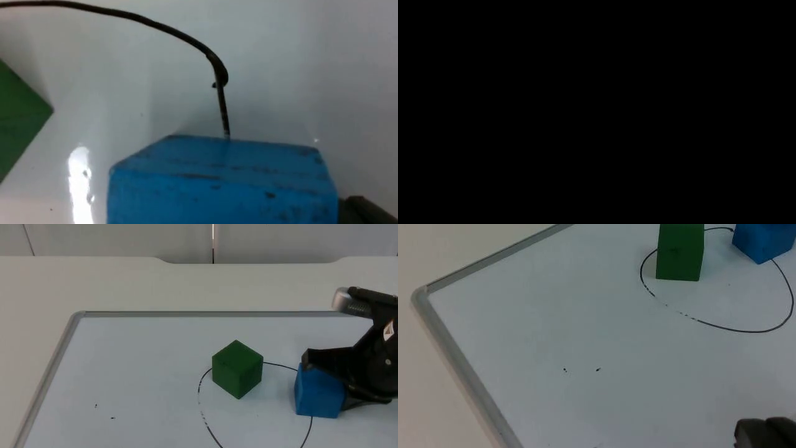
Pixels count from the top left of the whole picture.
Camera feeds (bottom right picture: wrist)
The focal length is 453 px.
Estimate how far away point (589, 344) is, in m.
0.483
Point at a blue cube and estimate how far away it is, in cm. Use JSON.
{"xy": [766, 230], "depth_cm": 51.1}
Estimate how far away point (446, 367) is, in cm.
47.6
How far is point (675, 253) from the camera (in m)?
0.508
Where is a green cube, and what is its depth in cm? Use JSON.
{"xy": [680, 251], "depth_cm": 50.4}
